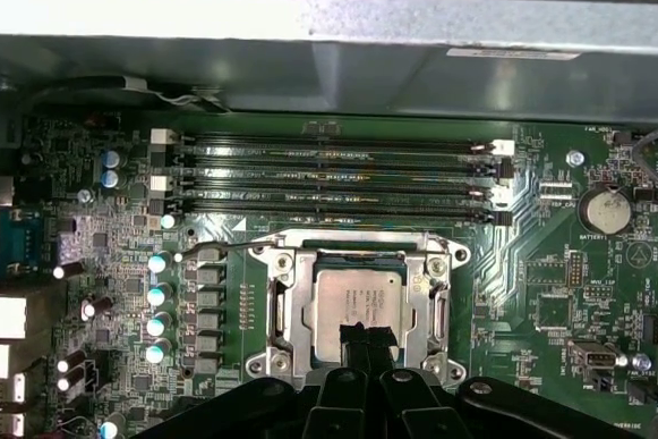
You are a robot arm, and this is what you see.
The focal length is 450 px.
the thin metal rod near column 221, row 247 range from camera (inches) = 8.0
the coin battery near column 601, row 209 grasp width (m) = 0.024
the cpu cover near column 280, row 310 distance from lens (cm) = 20.5
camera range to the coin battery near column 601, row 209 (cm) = 20.3
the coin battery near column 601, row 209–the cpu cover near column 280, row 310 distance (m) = 0.154
